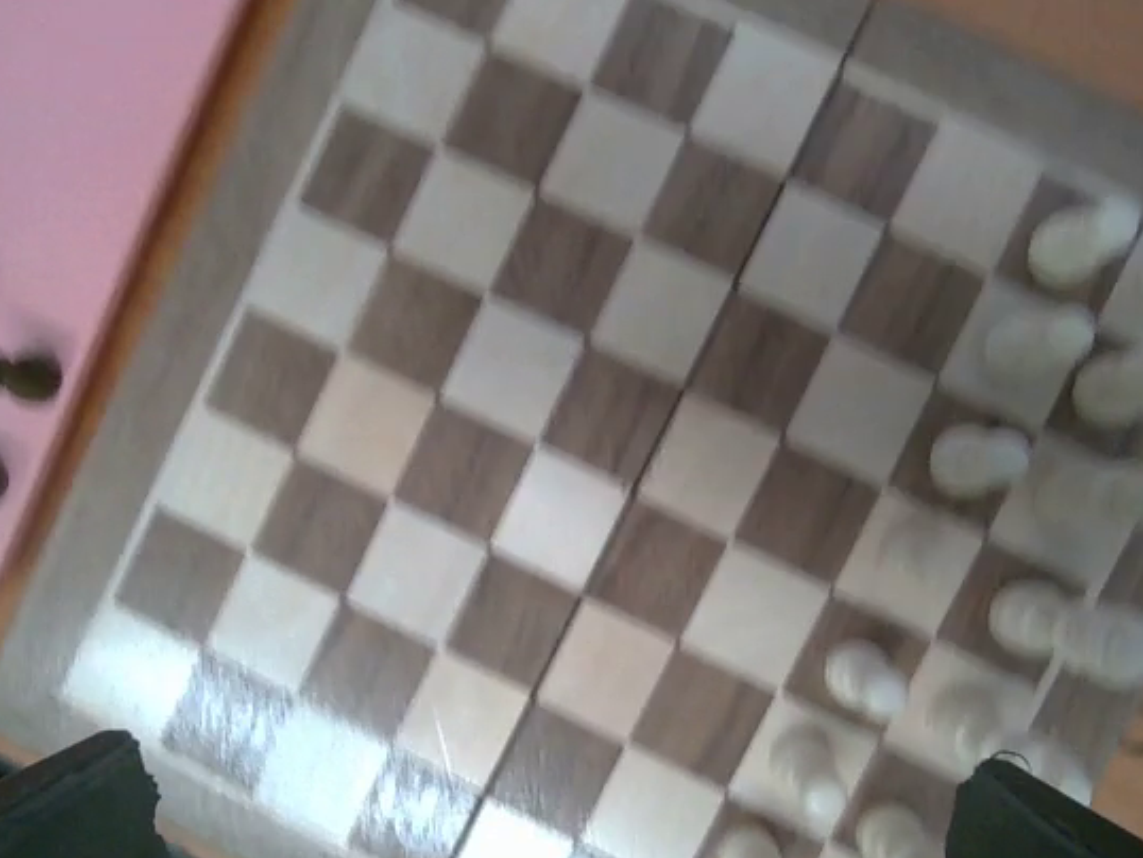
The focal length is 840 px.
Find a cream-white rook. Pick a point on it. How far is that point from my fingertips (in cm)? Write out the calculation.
Where the fingertips would meet: pixel (558, 797), depth ≈ 9.5 cm
Cream-white rook: pixel (1080, 238), depth ≈ 19.7 cm
Forward = object depth − fingertip depth = 19.7 − 9.5 = 10.2 cm
Right of the fingertips ≈ 12.6 cm
Down from the fingertips ≈ -9.7 cm
Total distance = √(forward² + right² + down²) = √(10.2² + 12.6² + (-9.7)²) = 18.9 cm
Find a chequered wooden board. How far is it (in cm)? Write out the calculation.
Pixel: (598, 359)
Opposite edges: (246, 293), (1051, 683)
Size in pixels = √((1051 − 246)² + (683 − 293)²) = 894 px
Actual size ≈ 24.1 cm
Distance = focal length × actual size / size in pixels = 840 × 24.1 / 894 = 22.6 cm
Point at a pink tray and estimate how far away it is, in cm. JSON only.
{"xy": [41, 109], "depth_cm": 25.5}
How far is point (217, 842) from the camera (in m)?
0.234
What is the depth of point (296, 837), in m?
0.231
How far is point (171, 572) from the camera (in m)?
0.233
